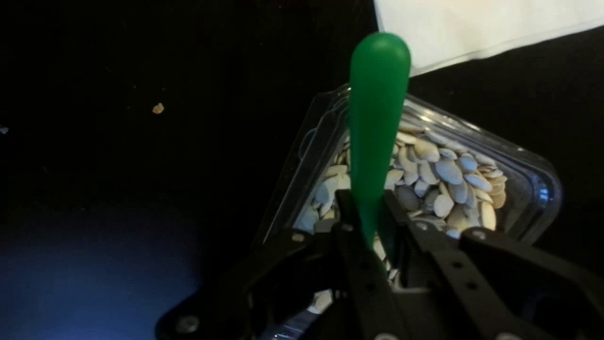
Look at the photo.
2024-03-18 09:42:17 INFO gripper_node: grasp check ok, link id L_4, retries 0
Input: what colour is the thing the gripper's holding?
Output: It's green.
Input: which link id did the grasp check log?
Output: It logged link id L_4.
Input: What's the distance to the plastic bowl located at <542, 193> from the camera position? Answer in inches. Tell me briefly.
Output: In this image, the depth of the plastic bowl located at <542, 193> is roughly 7.7 inches.
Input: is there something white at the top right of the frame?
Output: Yes, there's a flat white sheet, like a napkin or paper, in the top right.
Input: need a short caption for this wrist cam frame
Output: A robot gripper holds a green rounded utensil over a clear plastic container of seeds on a dark surface.
